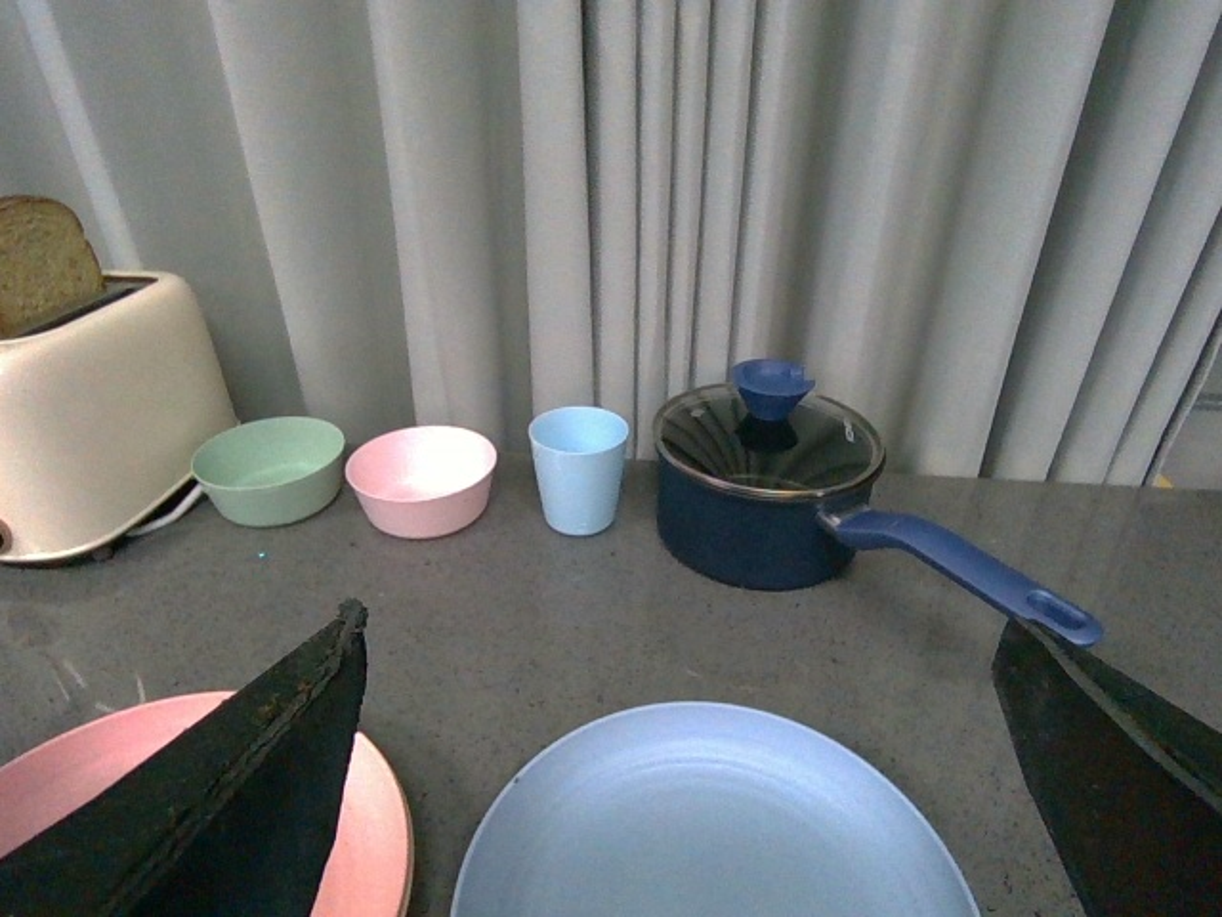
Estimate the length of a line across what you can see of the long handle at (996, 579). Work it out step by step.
True size ≈ 15.9 cm
Endpoints: (843, 514), (1101, 624)
Apparent size = sqrt((1101 - 843)^2 + (624 - 514)^2) = 280 px
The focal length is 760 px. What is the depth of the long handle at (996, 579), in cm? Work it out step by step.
Distance = focal length * true size / apparent size = 760 * 15.9 / 280 = 43.2 cm
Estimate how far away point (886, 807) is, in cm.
36.9
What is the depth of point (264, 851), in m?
0.08
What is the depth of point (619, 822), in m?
0.38
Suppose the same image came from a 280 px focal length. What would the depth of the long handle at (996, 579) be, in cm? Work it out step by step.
Distance = focal length * true size / apparent size = 280 * 15.9 / 280 = 15.9 cm
